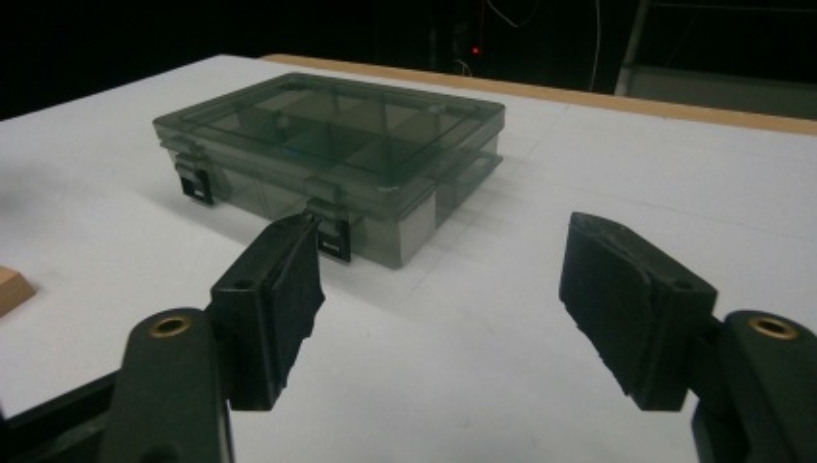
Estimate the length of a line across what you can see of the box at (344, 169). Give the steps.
True size ≈ 20.7 cm
Edge pixels: (161, 141), (473, 189)
Size in pixels = √((473 − 161)² + (189 − 141)²) = 316 px
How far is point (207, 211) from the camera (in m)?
0.274
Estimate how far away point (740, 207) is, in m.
0.249
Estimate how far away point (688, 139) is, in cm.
32.4
